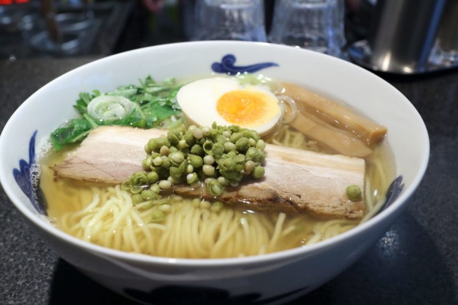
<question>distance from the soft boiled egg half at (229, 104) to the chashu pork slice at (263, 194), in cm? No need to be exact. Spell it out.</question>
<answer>Seven centimetres.</answer>
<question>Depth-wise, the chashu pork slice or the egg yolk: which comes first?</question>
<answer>The chashu pork slice.</answer>
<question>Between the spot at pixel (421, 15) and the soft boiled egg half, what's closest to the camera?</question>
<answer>The soft boiled egg half.</answer>
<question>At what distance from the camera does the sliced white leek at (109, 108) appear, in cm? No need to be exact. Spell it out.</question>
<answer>Thirty-two centimetres.</answer>
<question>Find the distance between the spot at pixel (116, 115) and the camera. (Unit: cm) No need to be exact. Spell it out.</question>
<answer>Thirty-two centimetres.</answer>
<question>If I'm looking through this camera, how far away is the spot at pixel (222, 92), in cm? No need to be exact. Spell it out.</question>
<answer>Thirty-three centimetres.</answer>
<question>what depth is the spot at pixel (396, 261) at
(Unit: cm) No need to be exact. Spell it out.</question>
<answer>Twenty-six centimetres.</answer>
